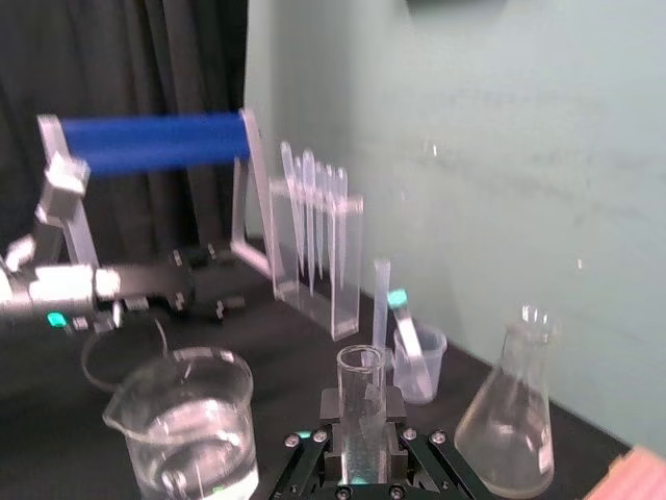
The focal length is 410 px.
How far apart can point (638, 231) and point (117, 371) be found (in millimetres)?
676

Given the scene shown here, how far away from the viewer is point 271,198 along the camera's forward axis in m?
0.635

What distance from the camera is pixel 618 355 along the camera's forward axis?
2.063 feet

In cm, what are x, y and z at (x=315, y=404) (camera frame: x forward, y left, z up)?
(38.2, 2.0, -13.8)

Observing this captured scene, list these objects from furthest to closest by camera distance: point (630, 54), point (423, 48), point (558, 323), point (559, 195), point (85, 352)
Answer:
point (423, 48) > point (558, 323) > point (559, 195) > point (630, 54) > point (85, 352)

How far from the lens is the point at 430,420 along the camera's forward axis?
37.1 cm

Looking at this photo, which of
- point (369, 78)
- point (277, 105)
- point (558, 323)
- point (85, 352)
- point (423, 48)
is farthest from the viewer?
point (277, 105)

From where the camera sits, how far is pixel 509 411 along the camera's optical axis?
1.078 feet

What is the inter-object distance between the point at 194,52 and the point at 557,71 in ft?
2.313

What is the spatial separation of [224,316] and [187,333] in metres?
0.048

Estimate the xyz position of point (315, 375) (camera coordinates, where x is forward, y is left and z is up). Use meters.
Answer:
(0.415, 0.022, -0.121)

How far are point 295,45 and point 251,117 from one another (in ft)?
1.815

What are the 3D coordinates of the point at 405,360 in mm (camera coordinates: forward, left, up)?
(392, -65, -100)

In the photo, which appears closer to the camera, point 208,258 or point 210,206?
point 208,258

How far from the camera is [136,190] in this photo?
3.521ft

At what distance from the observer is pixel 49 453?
1.085ft

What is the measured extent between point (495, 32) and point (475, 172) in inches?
8.96

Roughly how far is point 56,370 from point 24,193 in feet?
2.881

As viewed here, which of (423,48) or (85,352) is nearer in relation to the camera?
(85,352)

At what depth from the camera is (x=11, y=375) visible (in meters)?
0.403

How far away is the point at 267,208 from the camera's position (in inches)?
25.52

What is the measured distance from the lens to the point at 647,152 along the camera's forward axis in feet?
1.744
